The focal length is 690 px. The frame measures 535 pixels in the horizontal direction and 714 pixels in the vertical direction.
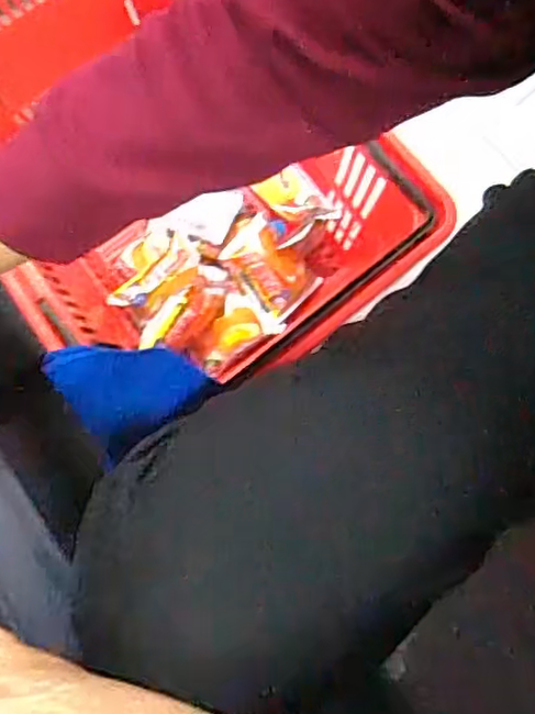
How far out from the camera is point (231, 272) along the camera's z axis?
2.483 feet

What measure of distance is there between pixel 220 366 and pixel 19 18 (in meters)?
0.426

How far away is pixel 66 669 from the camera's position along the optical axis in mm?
298

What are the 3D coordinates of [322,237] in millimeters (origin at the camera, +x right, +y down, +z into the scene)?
(63, -142, 785)

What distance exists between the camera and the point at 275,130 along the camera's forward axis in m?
0.314

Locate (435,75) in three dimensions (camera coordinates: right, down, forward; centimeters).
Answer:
(7.6, -12.8, 29.2)

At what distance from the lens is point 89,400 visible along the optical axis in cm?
54.5

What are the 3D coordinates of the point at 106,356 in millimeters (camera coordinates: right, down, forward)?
(-129, -6, 562)

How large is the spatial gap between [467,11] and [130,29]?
0.623 meters

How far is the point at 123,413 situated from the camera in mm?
546

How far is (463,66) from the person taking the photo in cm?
28.6

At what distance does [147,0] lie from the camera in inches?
29.16

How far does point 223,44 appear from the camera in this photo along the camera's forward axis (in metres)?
0.293

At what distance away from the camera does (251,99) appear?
0.999ft

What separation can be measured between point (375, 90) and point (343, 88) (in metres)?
0.015

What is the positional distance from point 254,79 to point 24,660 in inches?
9.99
